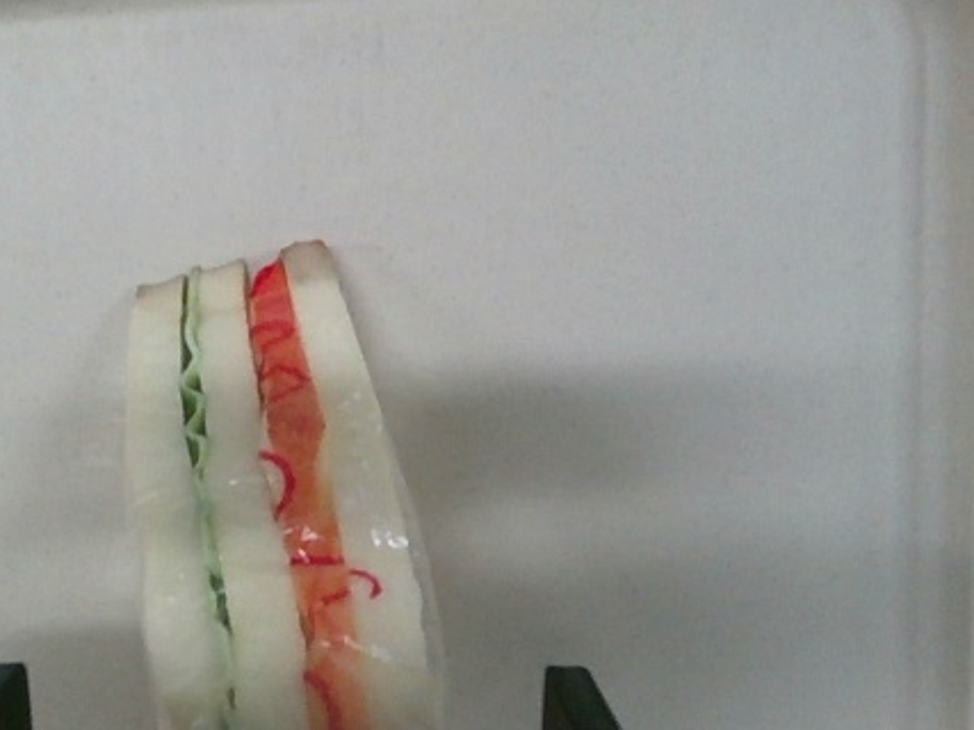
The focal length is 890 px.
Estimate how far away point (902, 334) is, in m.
0.229
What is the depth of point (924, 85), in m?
0.220
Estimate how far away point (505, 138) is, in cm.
21.3
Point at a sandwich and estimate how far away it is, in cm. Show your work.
Position in the image: (279, 614)
Endpoints: (142, 611), (428, 582)
Size in the image = sqrt((428 - 142)^2 + (611 - 582)^2) = 287 px
Physical size ≈ 4.8 cm
Depth = focal length * physical size / size in the image = 890 * 4.8 / 287 = 14.9 cm
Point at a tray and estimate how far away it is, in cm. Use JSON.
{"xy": [719, 156], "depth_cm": 21.9}
